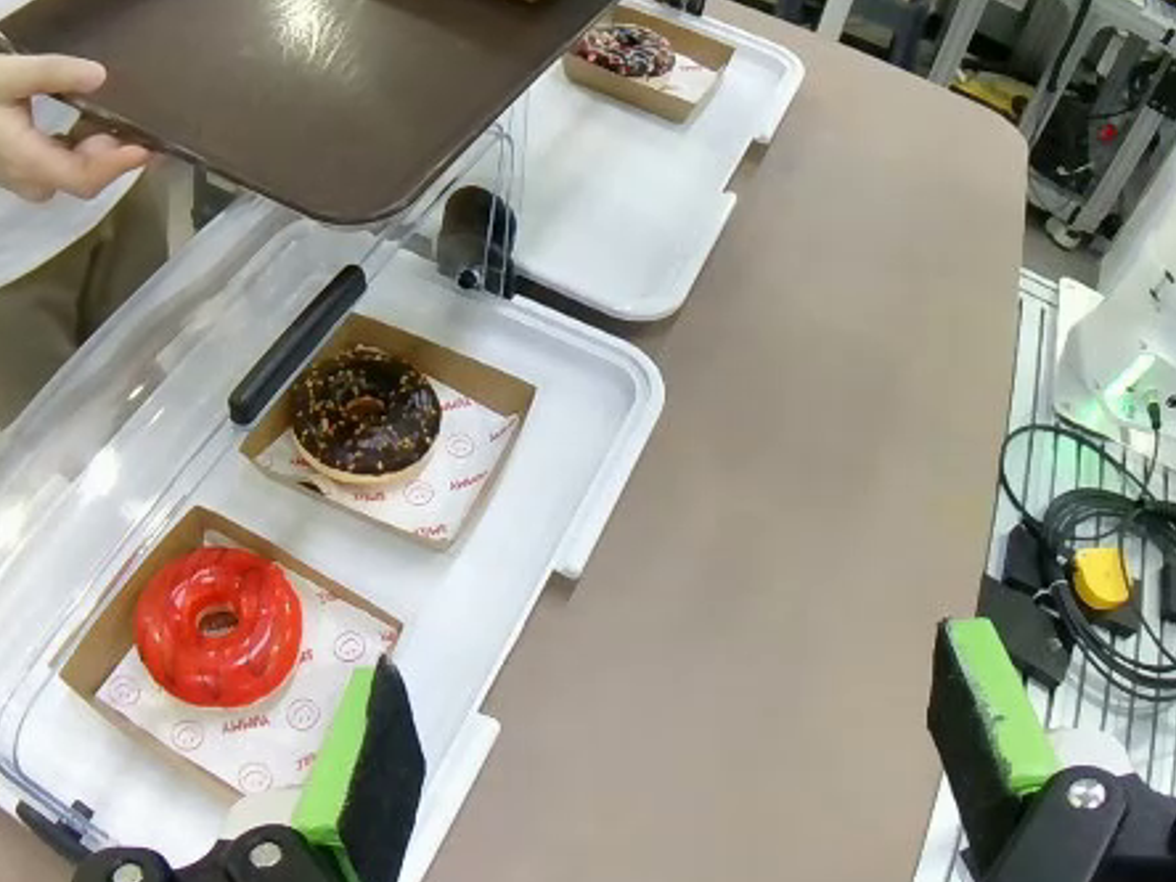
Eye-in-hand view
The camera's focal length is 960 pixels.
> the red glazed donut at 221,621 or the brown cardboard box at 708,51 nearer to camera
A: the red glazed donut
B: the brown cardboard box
A
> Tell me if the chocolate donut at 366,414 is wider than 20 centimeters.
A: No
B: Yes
A
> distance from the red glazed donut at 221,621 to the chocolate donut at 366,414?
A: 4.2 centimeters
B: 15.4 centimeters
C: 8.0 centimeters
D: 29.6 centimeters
B
